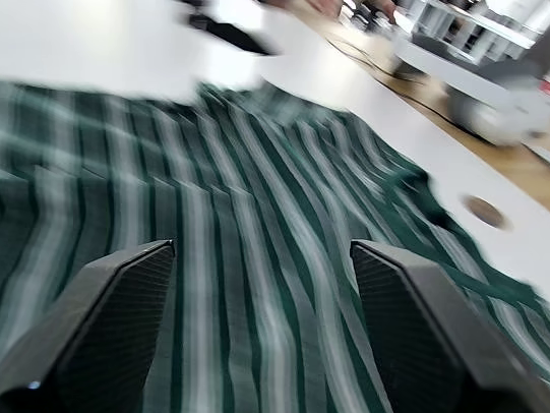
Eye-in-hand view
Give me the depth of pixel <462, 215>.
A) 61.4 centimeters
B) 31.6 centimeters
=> B
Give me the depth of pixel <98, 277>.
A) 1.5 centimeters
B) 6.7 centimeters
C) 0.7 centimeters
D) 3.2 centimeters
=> B
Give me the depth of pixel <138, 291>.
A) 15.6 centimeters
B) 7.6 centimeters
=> B
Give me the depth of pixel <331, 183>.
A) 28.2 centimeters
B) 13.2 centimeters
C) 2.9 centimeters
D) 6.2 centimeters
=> A
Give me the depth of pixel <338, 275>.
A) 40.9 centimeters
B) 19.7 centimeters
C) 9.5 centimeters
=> B
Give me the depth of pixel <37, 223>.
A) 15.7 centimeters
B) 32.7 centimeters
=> A
